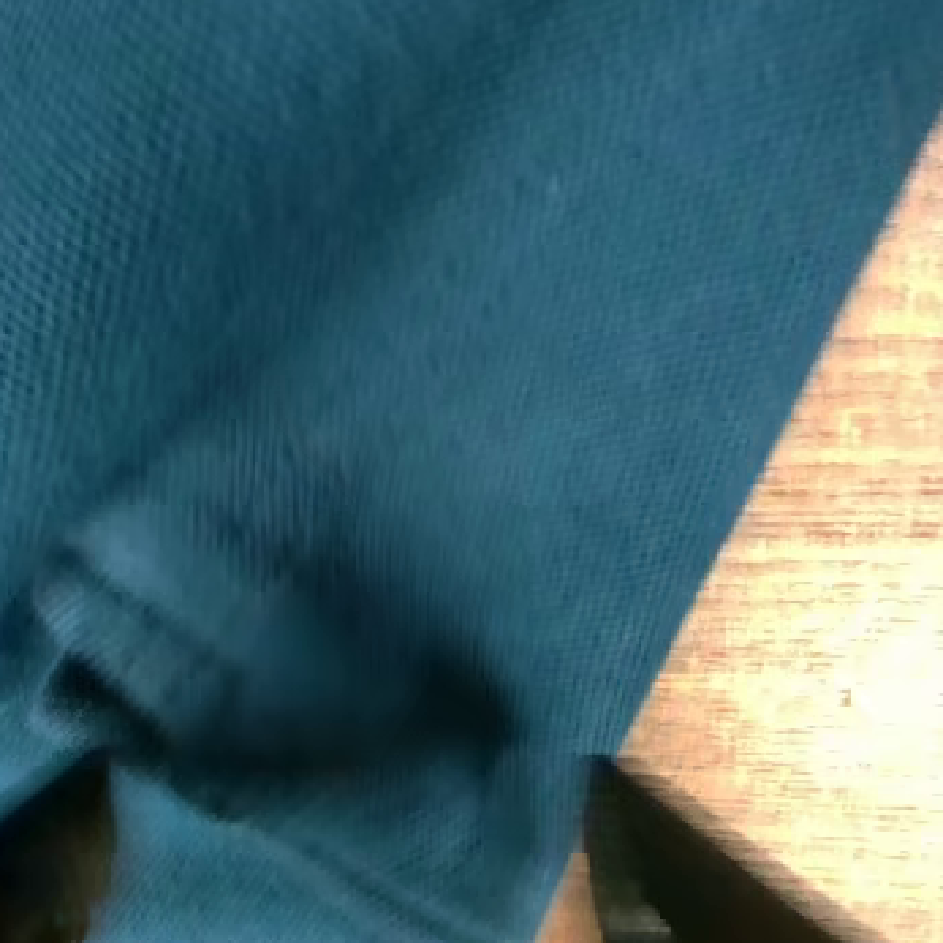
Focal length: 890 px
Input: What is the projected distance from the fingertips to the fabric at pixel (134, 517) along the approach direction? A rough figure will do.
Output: 2 cm.
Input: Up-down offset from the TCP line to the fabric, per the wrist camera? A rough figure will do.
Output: 2 cm up.
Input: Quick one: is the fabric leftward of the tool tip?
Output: Yes.
